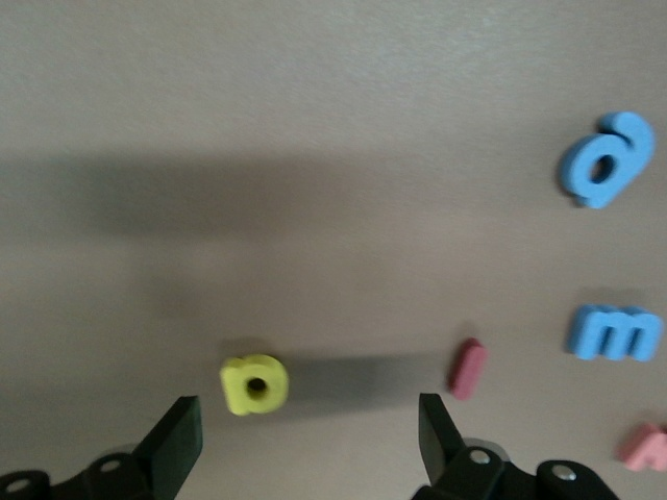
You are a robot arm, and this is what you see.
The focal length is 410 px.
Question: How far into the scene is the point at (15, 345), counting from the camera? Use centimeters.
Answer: 16cm or so.

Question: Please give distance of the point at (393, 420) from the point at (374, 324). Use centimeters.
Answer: Just about 5cm.

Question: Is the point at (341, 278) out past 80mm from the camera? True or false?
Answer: true

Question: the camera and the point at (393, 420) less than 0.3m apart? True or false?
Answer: true

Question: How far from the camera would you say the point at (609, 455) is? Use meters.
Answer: 0.22m from the camera.

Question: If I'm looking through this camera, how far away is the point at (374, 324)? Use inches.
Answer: It's about 7in away.

